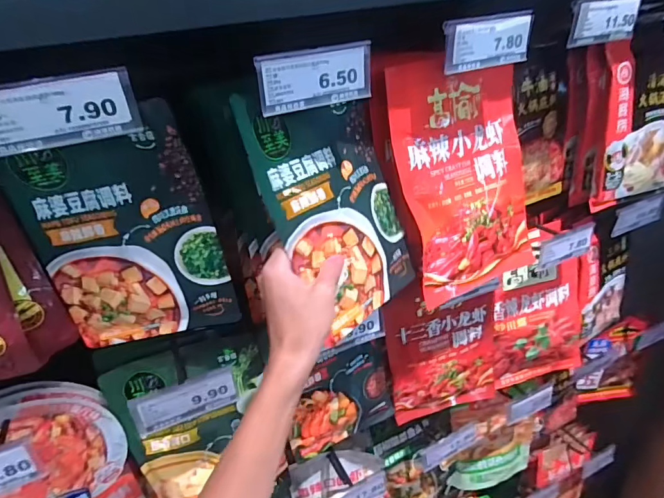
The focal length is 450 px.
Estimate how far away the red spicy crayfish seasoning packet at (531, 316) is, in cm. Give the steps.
Opposite edges: (533, 261), (532, 378)
True size: about 18.7 cm
Apparent size = sqrt((533 - 532)^2 + (378 - 261)^2) = 117 px
Distance from the camera = focal length * true size / apparent size = 450 * 18.7 / 117 = 71.9 cm
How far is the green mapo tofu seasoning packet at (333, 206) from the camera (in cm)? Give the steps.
Opposite edges: (246, 98), (327, 347)
True size: about 25.5 cm
Apparent size = sqrt((327 - 246)^2 + (347 - 98)^2) = 262 px
Distance from the camera = focal length * true size / apparent size = 450 * 25.5 / 262 = 43.8 cm
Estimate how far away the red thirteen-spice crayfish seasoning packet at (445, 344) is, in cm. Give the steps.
Opposite edges: (417, 280), (417, 419)
True size: about 21.1 cm
Apparent size = 419 - 280 = 139 px
Distance from the camera = focal length * true size / apparent size = 450 * 21.1 / 139 = 68.3 cm
